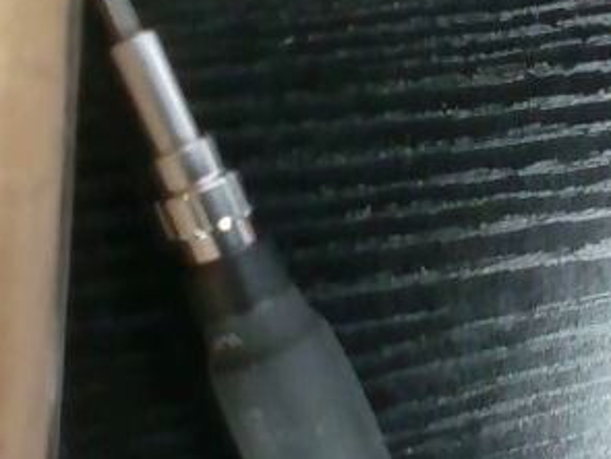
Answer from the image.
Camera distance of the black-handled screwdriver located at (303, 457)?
190 mm

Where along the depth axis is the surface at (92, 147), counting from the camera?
198 mm

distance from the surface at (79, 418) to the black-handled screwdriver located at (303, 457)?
37 mm

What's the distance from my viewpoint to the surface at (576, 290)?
217 mm

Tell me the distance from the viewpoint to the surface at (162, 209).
194 mm

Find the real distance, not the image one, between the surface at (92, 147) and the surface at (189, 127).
16 mm

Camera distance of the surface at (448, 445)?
214 mm

